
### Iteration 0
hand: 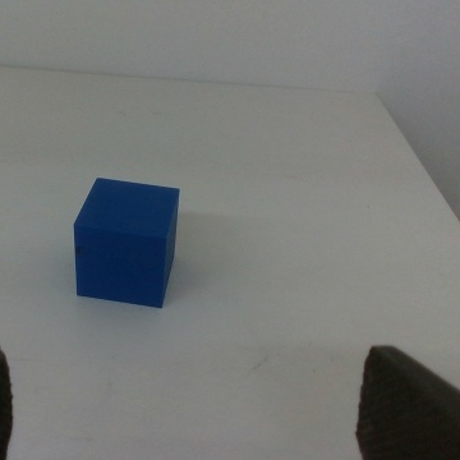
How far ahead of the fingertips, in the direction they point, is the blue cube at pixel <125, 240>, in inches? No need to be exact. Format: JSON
{"estimate_in": 7}
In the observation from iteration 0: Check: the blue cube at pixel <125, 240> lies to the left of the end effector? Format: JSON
{"estimate": true}

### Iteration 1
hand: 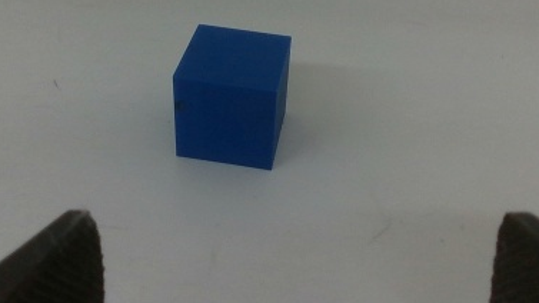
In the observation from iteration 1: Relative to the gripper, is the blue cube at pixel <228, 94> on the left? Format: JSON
{"estimate": true}
